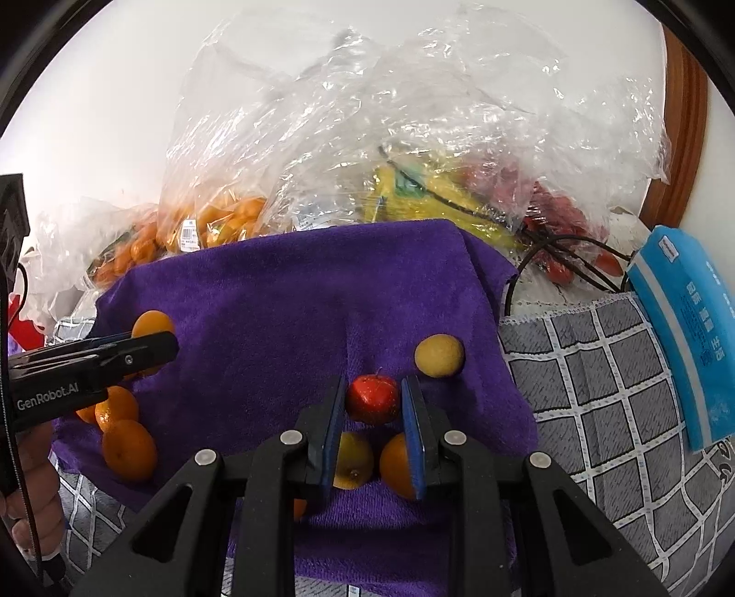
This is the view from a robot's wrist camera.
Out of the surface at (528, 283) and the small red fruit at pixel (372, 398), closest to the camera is the small red fruit at pixel (372, 398).
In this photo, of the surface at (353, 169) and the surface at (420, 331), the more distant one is the surface at (353, 169).
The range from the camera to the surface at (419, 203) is 206 millimetres.
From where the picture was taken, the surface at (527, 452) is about 86 millimetres away.
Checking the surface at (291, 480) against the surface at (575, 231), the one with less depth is the surface at (291, 480).
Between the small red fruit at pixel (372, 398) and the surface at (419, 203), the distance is 157 millimetres.
